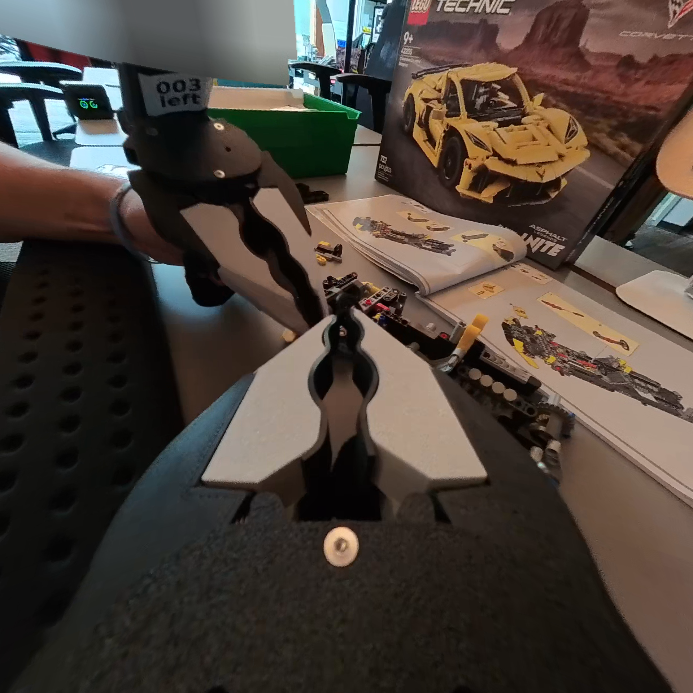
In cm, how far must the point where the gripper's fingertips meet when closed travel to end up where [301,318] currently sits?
2.7

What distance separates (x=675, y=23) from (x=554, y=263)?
0.724 feet

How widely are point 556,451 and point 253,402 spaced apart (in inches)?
7.60

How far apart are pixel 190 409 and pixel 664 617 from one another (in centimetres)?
28.5

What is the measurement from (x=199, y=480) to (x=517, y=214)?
48.8cm

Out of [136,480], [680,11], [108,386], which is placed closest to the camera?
[136,480]

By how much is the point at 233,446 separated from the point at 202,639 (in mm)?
36

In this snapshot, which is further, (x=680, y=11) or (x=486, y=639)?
(x=680, y=11)

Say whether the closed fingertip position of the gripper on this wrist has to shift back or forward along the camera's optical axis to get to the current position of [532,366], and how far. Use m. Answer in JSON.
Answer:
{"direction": "forward", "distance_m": 0.106}

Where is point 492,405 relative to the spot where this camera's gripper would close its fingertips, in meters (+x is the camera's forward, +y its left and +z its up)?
(0.058, -0.107, -0.058)

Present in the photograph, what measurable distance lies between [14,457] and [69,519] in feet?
0.16

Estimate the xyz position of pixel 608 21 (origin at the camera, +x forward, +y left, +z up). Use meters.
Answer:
(0.286, -0.258, 0.320)

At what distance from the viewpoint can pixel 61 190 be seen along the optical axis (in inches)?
9.83

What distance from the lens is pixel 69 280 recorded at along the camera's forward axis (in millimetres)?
242

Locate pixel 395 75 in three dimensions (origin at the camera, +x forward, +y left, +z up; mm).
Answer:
(479, -81, 445)

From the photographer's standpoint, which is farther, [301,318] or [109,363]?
[109,363]

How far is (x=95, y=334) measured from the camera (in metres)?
0.21

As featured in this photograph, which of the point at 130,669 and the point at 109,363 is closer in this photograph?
the point at 130,669

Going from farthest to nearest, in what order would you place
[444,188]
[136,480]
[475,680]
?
[444,188] > [136,480] > [475,680]

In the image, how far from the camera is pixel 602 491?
0.616ft

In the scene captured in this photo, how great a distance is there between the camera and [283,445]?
71mm

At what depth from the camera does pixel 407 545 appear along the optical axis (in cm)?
5.0

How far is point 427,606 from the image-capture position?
43mm

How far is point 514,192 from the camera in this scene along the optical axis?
0.40 metres

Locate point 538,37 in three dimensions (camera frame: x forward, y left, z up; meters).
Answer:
(0.329, -0.217, 0.349)

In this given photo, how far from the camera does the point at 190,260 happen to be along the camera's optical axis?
0.18 metres

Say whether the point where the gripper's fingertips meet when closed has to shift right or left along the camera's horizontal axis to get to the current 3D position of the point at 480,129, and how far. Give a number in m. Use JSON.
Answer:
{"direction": "right", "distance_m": 0.187}
